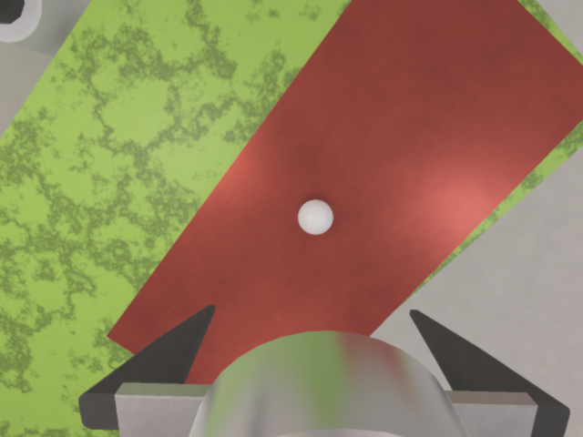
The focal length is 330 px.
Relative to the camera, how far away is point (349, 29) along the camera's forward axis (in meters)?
0.378

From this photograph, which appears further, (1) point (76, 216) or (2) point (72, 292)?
(2) point (72, 292)

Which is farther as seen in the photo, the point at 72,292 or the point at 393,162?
the point at 72,292

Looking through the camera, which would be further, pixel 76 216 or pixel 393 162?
pixel 76 216

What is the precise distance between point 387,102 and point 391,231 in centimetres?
16.1

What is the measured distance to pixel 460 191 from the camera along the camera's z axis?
0.421 metres

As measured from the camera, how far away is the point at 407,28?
37.6 cm

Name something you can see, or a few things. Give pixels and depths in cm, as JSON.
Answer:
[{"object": "ball", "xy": [315, 217], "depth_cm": 39.2}]

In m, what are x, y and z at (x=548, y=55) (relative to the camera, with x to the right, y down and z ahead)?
(0.292, -0.185, 0.379)

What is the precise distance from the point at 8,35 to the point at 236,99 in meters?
0.257

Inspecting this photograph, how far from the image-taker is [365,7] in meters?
0.372

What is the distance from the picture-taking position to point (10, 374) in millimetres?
515

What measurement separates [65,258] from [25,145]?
6.09 inches

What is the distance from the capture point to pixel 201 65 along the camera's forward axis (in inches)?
15.51

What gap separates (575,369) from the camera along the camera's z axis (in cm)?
148.4

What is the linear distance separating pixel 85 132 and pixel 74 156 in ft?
0.114

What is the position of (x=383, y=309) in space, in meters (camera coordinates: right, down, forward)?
(0.129, 0.128, 0.466)

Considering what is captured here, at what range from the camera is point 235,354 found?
0.492 metres
